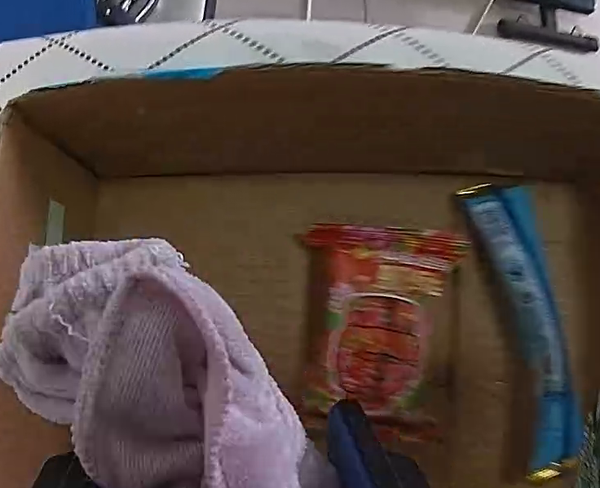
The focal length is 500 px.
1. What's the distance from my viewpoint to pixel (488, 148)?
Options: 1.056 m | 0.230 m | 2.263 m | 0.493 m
0.230 m
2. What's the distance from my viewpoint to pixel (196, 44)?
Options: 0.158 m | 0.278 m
0.278 m
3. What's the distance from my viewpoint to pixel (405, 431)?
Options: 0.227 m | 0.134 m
0.227 m
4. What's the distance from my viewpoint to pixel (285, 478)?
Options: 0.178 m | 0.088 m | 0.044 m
0.088 m
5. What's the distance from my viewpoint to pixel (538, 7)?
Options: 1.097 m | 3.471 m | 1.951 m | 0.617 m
1.097 m
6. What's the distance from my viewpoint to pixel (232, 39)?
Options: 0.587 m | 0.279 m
0.279 m
